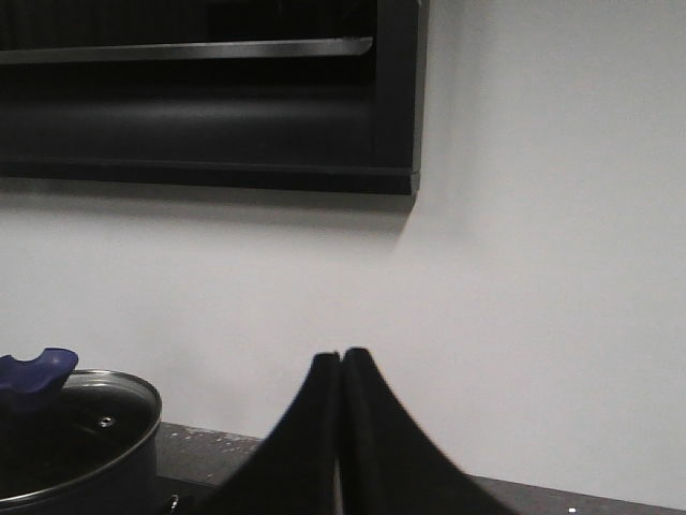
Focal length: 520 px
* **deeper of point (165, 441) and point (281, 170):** point (165, 441)
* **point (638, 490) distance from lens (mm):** 522
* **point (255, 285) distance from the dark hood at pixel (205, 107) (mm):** 203
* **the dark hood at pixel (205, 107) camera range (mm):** 561
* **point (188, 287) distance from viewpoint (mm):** 629
